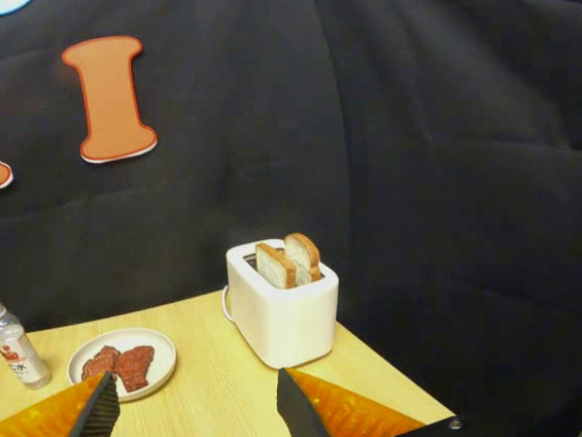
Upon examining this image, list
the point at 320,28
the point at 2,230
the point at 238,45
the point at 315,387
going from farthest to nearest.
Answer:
the point at 320,28 > the point at 238,45 > the point at 2,230 > the point at 315,387

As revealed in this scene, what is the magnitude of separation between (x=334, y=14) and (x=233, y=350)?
93.4 centimetres

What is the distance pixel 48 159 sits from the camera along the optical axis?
0.532 metres

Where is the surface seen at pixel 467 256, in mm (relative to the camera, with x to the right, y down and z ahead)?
(404, 86, 659)

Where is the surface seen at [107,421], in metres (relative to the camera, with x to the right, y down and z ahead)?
(-0.069, 0.099, 0.098)

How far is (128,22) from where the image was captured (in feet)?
1.750

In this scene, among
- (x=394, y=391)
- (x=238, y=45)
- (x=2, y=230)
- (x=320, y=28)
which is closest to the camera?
(x=394, y=391)

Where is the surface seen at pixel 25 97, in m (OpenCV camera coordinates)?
(-0.511, -0.298, 0.464)

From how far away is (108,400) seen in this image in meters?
0.106

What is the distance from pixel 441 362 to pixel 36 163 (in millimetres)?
1099

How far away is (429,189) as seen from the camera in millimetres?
709

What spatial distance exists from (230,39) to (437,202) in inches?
24.50

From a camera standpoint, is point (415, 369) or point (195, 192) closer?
point (195, 192)

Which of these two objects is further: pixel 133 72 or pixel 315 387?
pixel 133 72

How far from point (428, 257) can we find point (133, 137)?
2.401ft

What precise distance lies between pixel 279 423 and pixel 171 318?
378mm

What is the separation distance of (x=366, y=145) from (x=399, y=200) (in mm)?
174

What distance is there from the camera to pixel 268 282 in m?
0.457

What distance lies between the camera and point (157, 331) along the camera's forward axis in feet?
1.778

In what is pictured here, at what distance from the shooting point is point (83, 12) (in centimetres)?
47.3

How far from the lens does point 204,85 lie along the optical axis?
660 millimetres

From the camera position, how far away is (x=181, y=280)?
2.491ft
